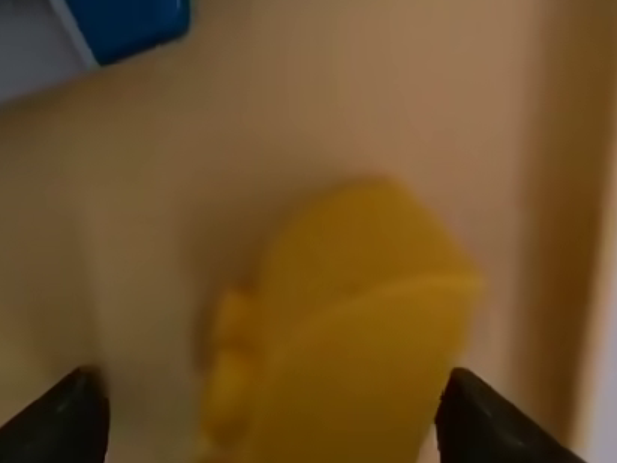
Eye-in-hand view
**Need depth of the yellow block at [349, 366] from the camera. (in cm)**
Around 6.5 centimeters

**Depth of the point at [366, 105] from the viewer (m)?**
Around 0.085 meters

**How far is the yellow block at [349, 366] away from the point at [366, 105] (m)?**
Around 0.038 meters

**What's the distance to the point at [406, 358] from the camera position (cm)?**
Around 6.6 centimeters

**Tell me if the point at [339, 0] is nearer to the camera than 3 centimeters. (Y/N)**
N

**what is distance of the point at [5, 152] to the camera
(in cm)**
Around 8.2 centimeters

